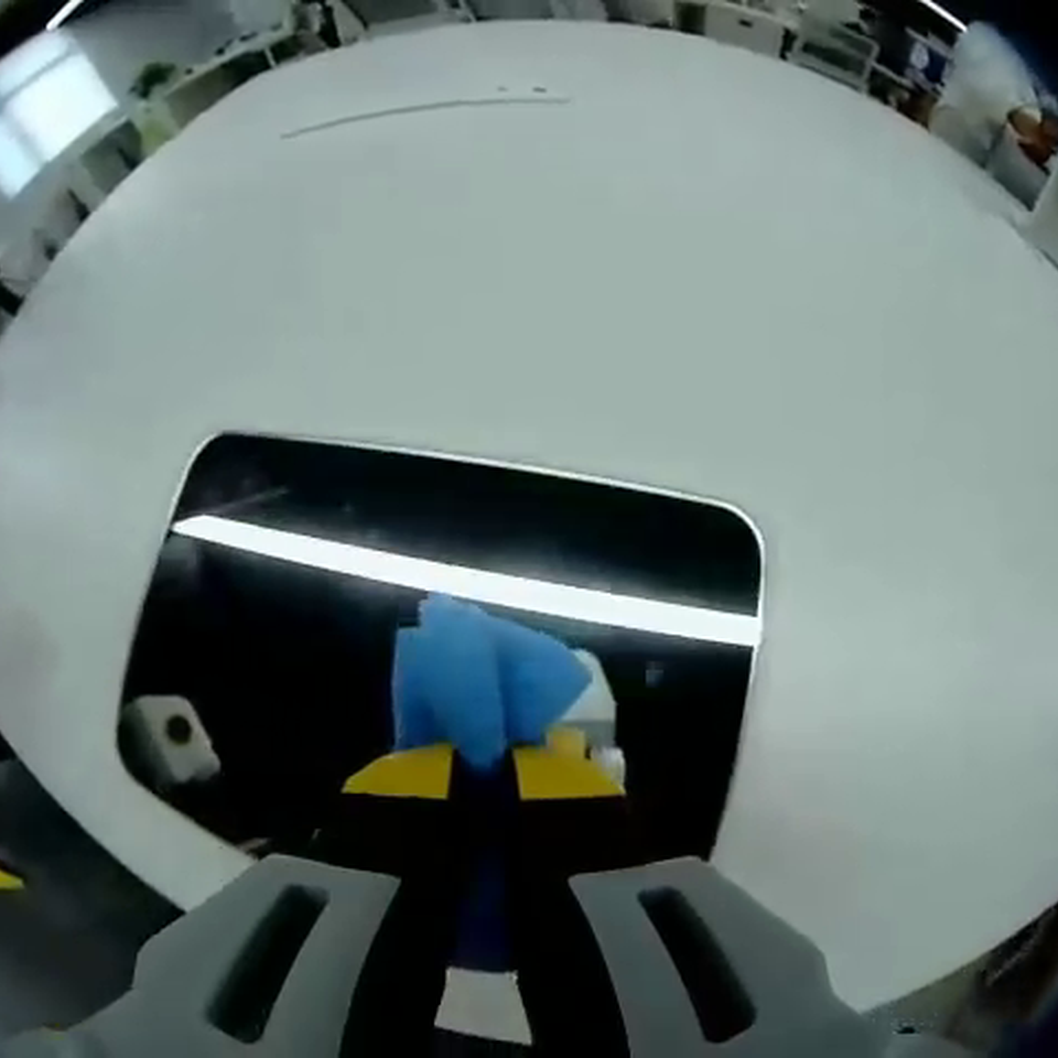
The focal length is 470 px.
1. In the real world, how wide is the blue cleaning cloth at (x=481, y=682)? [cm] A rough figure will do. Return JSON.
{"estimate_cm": 4}
